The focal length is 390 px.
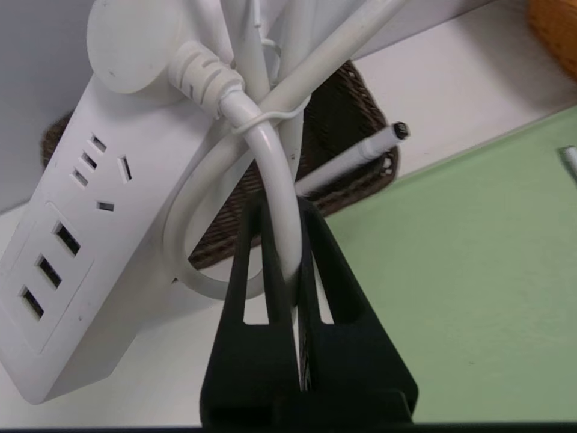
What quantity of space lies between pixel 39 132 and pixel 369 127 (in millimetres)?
325

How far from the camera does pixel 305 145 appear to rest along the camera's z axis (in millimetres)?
440

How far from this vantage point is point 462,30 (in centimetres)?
48.1

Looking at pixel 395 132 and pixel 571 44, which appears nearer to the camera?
pixel 395 132

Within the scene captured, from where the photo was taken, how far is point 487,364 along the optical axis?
35.3 cm

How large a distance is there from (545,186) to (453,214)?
0.298 ft

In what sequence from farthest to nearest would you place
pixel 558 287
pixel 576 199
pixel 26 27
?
pixel 576 199 > pixel 558 287 > pixel 26 27

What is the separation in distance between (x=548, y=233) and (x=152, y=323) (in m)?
0.40

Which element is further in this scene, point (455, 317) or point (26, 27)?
point (455, 317)

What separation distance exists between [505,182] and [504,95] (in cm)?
10.6

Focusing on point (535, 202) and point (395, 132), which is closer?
point (395, 132)

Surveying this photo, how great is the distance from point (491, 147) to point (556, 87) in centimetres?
10.3

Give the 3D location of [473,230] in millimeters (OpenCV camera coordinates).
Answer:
(179, 14, 394)

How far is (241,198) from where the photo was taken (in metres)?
0.42

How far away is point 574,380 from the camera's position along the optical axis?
13.47 inches

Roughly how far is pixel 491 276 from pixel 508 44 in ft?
0.90

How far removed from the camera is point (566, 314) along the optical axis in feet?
1.18

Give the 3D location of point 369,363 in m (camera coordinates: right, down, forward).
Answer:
(0.018, 0.034, 0.090)

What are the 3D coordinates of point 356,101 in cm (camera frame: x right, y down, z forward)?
(5.7, -9.9, 34.3)

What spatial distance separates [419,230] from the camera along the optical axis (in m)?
0.40

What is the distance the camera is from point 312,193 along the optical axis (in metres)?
0.37

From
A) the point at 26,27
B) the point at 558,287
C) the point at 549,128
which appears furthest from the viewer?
the point at 549,128

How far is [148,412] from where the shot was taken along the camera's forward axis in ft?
1.21
